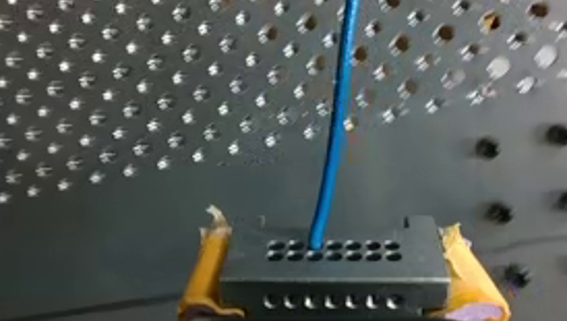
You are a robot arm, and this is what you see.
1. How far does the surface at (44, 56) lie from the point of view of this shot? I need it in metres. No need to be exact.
~0.33 metres
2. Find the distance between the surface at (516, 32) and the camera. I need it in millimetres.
~264 millimetres
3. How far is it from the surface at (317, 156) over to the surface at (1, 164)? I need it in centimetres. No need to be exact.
~18 centimetres
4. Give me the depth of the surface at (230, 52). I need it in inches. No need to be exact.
~12 inches
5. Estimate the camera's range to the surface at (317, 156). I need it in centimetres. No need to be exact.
~30 centimetres
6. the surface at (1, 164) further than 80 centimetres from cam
no
